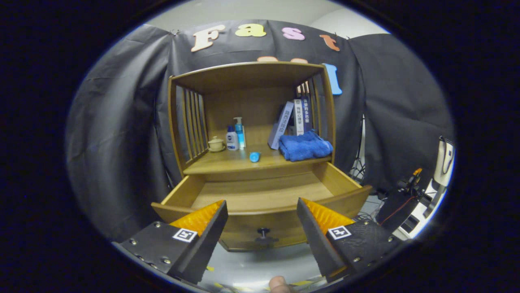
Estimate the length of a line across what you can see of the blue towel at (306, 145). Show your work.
Real span ≈ 17.6 cm
Edges: (279, 149), (328, 142)
Span in the image = √((328 - 279)² + (149 - 142)²) = 49 px
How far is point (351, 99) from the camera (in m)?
0.768
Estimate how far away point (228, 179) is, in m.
0.542
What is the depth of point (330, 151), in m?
0.413
